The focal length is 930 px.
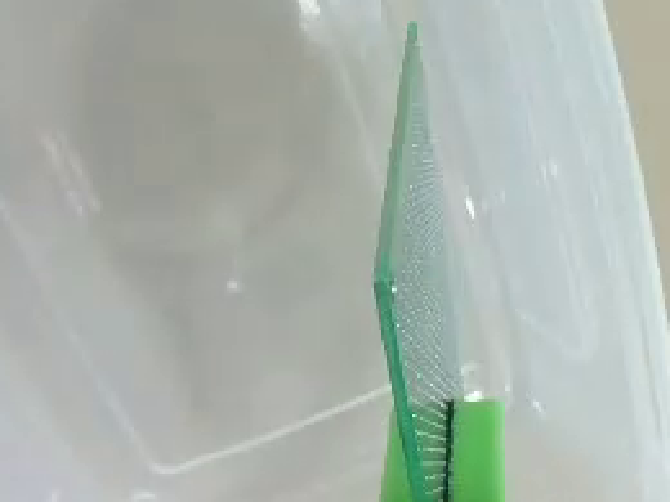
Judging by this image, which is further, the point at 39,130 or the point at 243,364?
the point at 243,364

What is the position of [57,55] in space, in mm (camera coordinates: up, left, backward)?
(59, 87, -277)

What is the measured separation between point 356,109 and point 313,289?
65 millimetres

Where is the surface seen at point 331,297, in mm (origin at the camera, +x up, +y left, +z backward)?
(-16, 2, -324)

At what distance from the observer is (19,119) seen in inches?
11.14

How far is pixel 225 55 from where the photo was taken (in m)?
0.286

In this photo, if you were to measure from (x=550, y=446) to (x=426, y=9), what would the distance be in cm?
17.5

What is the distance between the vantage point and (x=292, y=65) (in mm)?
290

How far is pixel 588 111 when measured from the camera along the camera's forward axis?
21.2cm

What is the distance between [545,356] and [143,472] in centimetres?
15.4

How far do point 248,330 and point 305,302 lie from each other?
0.073 ft

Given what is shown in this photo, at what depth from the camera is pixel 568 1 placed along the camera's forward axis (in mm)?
197

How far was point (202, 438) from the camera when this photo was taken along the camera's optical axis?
0.338m

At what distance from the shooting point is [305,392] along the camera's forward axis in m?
0.337

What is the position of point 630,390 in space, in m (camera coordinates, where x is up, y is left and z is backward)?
(-0.040, -0.082, -0.251)

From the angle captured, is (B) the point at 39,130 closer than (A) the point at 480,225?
Yes

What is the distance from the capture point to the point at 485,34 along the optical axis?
0.295 metres

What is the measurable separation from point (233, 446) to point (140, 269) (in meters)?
0.079

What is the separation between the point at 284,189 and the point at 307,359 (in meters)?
0.065

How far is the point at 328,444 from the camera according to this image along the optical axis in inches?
13.70

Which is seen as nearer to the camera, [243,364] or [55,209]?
[55,209]
